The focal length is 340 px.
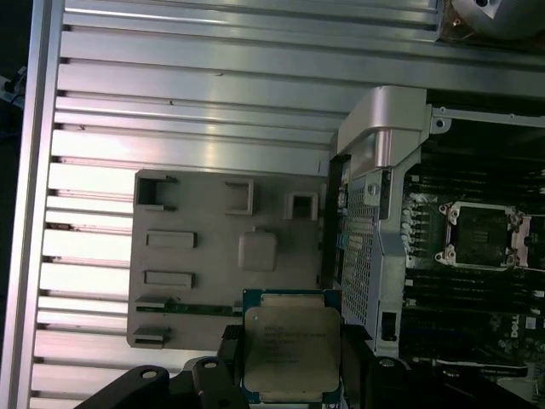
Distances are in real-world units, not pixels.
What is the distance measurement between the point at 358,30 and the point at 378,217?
275mm

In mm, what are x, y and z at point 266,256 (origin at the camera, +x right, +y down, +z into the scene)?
(-4, 36, 256)

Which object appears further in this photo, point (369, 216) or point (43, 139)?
point (43, 139)

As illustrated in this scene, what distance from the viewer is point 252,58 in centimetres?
40.4

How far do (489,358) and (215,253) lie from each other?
0.983 feet

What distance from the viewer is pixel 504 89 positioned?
41.2 cm

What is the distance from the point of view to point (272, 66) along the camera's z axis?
15.91 inches

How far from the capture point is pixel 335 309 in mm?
153

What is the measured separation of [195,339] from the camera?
15.43 inches

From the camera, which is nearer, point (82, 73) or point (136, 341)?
point (136, 341)

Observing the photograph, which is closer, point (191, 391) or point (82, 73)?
point (191, 391)

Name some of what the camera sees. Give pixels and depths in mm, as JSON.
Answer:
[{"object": "flat square silver-topped cpu", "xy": [289, 362], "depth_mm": 149}, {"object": "black-framed socket", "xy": [481, 236], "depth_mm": 385}]

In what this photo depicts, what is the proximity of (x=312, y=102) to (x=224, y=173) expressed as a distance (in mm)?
136

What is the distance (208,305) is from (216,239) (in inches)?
3.06

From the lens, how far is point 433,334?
14.93 inches

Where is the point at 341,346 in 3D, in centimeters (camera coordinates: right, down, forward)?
(3.1, 6.0, 14.7)

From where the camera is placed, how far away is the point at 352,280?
0.308 meters

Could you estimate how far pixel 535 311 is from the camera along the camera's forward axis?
37.0cm
